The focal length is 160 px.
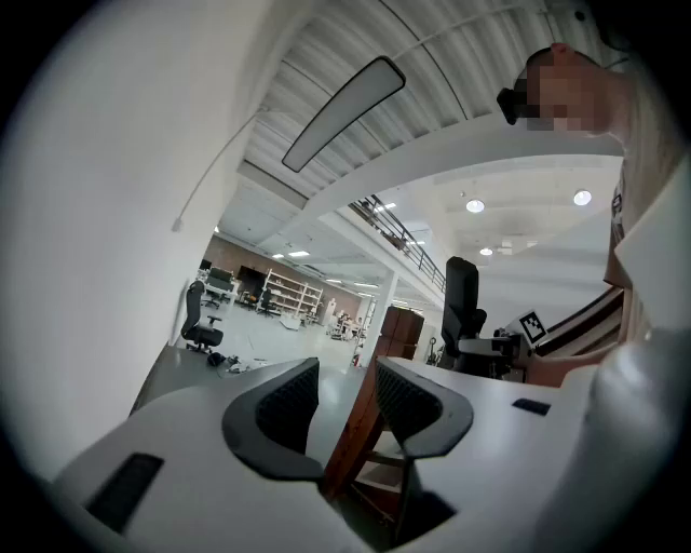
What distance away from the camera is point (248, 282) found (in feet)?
18.708

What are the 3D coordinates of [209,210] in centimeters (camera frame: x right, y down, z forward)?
(-164.5, -82.8, 156.4)

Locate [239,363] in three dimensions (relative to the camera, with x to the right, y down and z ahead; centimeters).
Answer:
(-137.2, 110.8, 175.1)

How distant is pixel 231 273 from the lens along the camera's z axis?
4.228 m

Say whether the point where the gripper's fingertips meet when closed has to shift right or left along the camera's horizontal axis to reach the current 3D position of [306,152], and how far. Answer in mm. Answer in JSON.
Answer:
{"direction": "left", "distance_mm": 323}

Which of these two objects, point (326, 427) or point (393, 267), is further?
point (393, 267)

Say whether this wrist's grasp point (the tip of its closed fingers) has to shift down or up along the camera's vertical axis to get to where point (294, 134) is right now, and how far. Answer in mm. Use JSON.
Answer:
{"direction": "up", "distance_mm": 1490}

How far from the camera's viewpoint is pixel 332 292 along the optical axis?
19.819 ft

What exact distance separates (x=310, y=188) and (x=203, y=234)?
1.652m

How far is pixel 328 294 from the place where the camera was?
599.8 centimetres

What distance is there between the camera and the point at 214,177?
113.5cm

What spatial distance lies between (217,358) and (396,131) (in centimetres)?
302.2

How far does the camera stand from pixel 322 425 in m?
1.286

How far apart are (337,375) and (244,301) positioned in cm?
476.0

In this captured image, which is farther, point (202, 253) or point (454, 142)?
point (202, 253)

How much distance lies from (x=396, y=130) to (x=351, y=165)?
0.648 metres

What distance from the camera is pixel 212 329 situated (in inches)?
77.76

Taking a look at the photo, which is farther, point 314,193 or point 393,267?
point 393,267

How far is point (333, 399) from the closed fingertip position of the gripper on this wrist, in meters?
2.298

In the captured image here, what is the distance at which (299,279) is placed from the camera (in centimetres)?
593.2

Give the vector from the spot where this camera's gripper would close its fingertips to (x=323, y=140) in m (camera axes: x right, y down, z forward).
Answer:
(-0.165, -1.036, 0.850)

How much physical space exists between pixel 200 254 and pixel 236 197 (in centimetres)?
160.8

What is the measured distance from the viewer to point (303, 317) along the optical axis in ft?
18.635

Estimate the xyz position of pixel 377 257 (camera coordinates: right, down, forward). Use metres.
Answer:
(0.681, -0.433, 3.407)

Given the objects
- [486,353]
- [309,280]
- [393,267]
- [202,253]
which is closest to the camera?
[486,353]

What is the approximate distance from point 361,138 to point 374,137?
0.119 meters

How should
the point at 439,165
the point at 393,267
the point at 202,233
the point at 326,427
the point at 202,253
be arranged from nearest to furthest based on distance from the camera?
the point at 439,165, the point at 326,427, the point at 202,233, the point at 202,253, the point at 393,267
